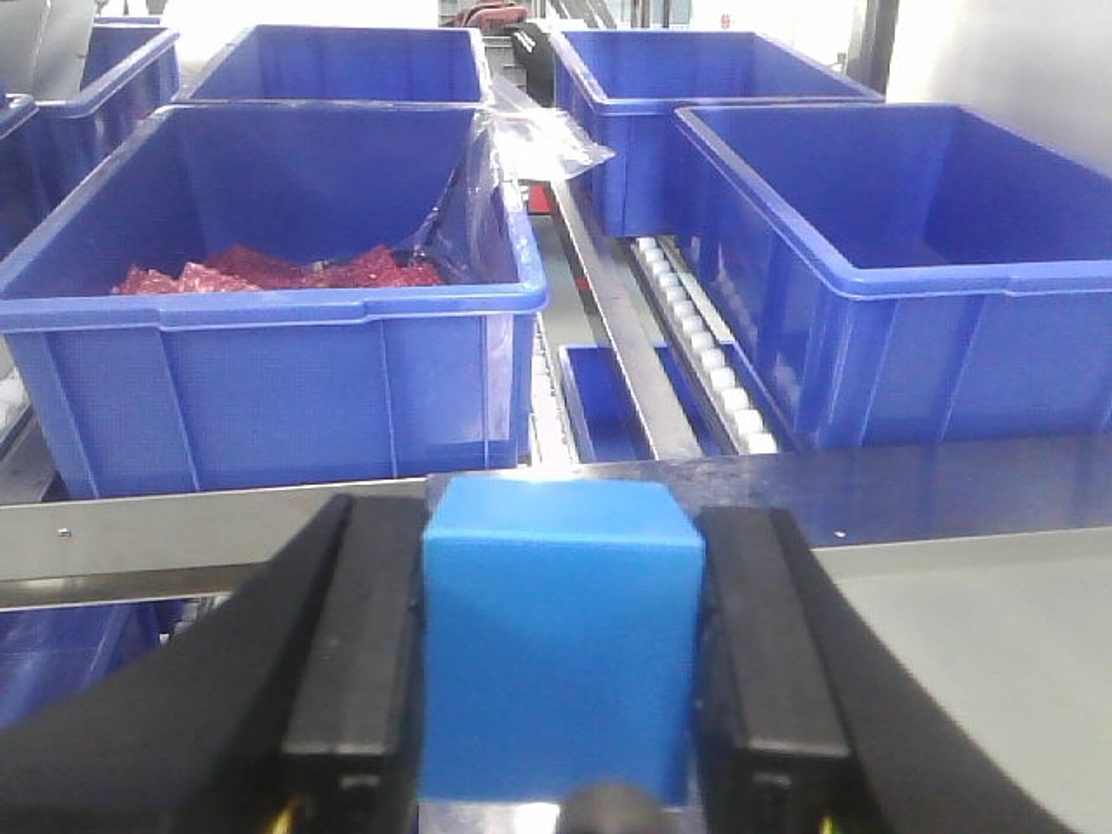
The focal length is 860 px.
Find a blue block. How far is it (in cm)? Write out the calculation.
Location: (560, 678)
Edge pixels: (560, 800), (564, 478)
Size in pixels = √((564 − 560)² + (800 − 478)²) = 322 px
True size ≈ 4.2 cm
Distance = focal length × true size ÷ size in pixels = 860 × 4.2 ÷ 322 = 11.2 cm
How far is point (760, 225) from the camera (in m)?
0.73
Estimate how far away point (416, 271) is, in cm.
81.6
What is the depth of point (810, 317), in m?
0.63
